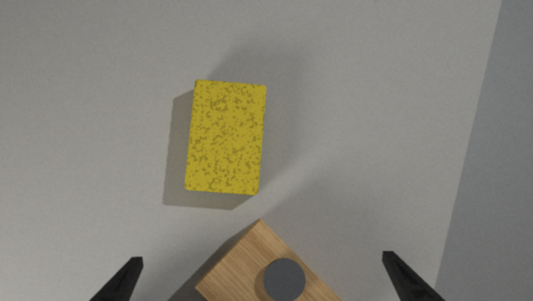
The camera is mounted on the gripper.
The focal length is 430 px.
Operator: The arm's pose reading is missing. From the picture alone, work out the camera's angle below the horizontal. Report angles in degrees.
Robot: 82°
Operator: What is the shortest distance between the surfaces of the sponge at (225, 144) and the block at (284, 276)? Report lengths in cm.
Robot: 2.4 cm
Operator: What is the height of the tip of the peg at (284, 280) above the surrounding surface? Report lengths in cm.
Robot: 0.8 cm
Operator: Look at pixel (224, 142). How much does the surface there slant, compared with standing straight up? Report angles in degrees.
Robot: 90°
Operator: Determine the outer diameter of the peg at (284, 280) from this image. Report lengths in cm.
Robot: 3.8 cm
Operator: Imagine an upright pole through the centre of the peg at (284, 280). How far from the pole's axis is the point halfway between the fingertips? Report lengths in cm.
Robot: 5.9 cm
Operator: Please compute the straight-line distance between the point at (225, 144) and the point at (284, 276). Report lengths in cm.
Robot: 13.5 cm
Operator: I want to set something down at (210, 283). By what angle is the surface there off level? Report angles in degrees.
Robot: 0°
